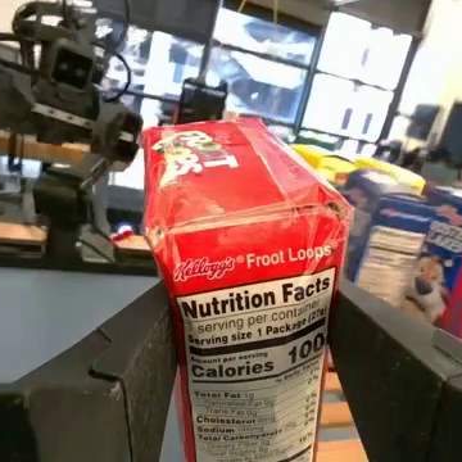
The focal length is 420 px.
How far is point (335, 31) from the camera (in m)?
4.531
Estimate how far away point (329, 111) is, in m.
4.761
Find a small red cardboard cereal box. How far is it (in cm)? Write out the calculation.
Position in the image: (247, 220)
Endpoints: (169, 292), (335, 289)
Apparent span = √((335 − 169)² + (292 − 289)²) = 166 px
True span ≈ 3.7 cm
Depth = focal length × true span ÷ apparent span = 420 × 3.7 ÷ 166 = 9.4 cm
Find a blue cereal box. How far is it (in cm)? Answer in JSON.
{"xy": [393, 211], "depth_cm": 27.7}
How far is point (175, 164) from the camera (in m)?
0.102
